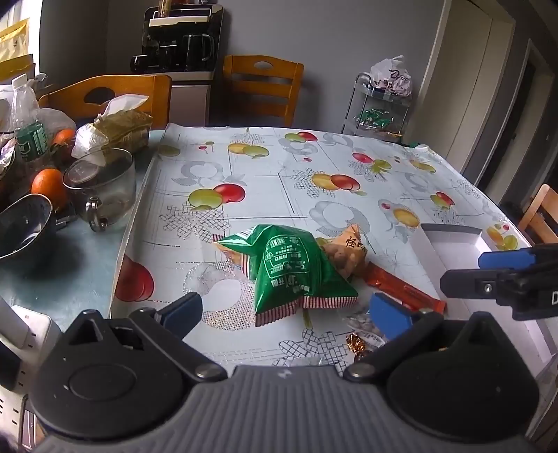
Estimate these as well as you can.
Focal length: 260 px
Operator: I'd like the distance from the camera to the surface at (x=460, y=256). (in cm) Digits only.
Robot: 38.2
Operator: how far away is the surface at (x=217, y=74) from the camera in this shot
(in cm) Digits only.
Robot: 116.2
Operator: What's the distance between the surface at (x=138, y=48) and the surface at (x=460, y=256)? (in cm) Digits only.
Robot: 162.2
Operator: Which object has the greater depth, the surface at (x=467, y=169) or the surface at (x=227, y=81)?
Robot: surface at (x=467, y=169)
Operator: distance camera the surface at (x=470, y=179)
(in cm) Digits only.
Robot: 221.9
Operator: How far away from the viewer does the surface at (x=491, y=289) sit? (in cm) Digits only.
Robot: 11.2
